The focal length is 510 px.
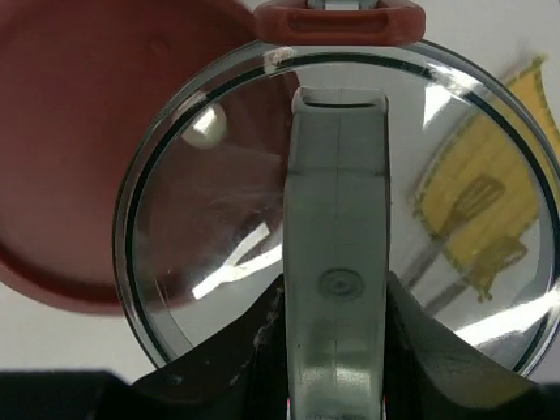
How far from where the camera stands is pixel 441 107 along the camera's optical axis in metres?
0.14

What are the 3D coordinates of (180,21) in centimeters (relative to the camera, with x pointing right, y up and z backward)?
(-3.8, 7.2, -20.2)

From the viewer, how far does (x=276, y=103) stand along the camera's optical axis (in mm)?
151

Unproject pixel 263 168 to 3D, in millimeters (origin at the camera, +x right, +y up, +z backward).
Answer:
(-5, 13, -165)

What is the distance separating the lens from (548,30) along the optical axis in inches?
20.64

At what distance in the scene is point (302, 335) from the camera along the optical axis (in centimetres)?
10.6

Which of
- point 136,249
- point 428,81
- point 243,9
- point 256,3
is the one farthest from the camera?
point 256,3

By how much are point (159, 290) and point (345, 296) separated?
94 mm

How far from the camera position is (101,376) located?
38 millimetres

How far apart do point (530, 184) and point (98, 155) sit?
6.40 inches

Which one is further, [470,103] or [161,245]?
[161,245]

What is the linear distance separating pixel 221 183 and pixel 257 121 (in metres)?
0.03

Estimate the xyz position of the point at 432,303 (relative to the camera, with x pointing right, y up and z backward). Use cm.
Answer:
(5.0, -3.1, -16.4)

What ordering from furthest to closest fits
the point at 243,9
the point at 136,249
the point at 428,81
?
the point at 243,9, the point at 136,249, the point at 428,81

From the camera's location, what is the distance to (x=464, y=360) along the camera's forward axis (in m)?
0.08

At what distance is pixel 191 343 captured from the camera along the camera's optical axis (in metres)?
0.18

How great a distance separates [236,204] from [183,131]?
0.095ft

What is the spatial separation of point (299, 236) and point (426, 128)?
0.06 meters

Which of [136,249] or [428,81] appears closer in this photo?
[428,81]

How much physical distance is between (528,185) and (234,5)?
0.426 feet

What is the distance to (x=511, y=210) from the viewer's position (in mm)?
149

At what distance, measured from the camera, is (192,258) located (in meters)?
0.18
